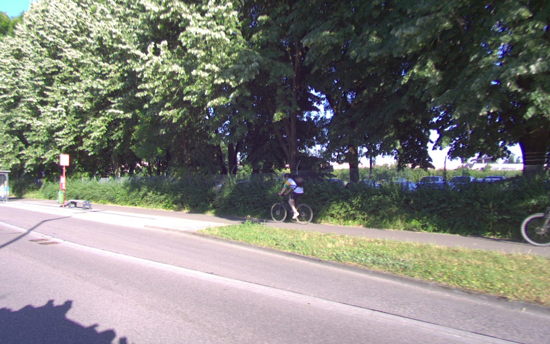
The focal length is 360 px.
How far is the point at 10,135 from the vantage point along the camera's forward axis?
2889 cm

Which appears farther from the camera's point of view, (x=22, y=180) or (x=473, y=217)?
(x=22, y=180)

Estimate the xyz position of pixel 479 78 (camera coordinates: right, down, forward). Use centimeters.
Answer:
(383, -171, 712)

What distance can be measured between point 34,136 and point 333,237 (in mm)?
26865

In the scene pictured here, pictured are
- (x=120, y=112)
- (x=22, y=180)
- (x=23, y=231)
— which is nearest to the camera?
(x=23, y=231)

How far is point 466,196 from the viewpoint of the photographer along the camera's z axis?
10610 millimetres

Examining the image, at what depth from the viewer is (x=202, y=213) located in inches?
663

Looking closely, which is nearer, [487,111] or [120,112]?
[487,111]

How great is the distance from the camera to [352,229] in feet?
35.7

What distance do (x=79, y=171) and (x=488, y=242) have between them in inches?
1245

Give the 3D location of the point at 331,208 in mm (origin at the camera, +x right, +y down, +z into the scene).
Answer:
(2011, 1257, 13005)

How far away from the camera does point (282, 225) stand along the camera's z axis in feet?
39.4

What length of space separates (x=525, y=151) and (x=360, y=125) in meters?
5.56

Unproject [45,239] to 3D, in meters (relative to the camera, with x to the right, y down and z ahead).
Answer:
(-7.01, 2.00, 10.39)

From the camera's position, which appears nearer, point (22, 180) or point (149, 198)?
point (149, 198)

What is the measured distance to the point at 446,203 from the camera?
1085cm

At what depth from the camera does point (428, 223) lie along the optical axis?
36.0 ft

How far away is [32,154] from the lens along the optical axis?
2711 centimetres

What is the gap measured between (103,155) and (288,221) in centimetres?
2599

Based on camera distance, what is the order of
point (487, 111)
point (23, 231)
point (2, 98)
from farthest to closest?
1. point (2, 98)
2. point (23, 231)
3. point (487, 111)

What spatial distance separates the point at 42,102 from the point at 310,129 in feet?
72.6

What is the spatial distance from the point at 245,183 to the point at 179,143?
31.5ft

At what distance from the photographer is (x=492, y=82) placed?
7208mm
